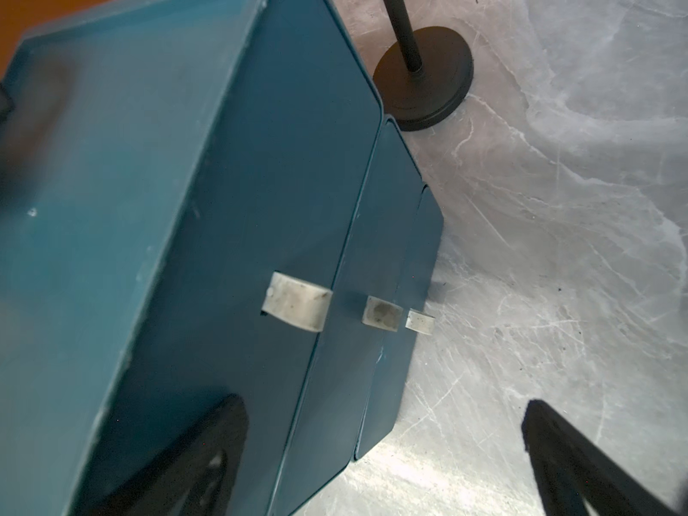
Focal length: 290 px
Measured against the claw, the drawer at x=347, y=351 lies left.
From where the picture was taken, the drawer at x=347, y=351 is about 157mm away.
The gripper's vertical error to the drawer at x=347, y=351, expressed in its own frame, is 28mm down.
